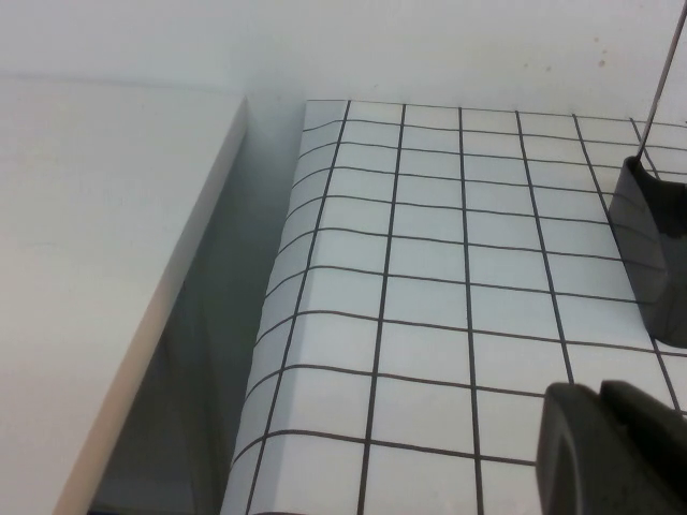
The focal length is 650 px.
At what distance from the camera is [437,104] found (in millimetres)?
572

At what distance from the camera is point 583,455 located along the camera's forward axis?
0.085m

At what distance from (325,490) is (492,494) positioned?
69mm

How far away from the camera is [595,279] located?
0.385 m

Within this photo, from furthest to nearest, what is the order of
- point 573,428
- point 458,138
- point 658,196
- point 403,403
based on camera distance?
point 458,138
point 658,196
point 403,403
point 573,428

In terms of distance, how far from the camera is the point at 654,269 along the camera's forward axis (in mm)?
353

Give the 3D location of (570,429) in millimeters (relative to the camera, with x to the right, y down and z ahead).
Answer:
(33, 23, 93)

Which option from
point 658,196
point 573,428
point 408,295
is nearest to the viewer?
point 573,428

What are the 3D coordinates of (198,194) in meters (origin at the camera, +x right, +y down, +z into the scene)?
(-0.101, -0.051, 0.460)

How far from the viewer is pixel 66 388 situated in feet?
1.029

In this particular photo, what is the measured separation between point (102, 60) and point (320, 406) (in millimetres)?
430

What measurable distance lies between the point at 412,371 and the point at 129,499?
682mm

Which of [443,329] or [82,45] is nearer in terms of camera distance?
[443,329]

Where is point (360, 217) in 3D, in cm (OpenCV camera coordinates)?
(1.3, -3.3, 43.1)

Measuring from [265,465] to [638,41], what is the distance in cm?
44.9

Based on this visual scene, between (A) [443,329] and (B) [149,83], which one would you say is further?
(B) [149,83]

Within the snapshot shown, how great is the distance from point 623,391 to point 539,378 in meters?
0.225

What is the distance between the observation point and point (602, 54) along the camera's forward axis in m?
0.532

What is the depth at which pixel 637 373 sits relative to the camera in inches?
12.85

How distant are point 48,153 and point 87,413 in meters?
0.265

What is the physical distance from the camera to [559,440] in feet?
0.326

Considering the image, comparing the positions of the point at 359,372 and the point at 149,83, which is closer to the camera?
the point at 359,372

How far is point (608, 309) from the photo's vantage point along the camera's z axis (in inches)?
14.32
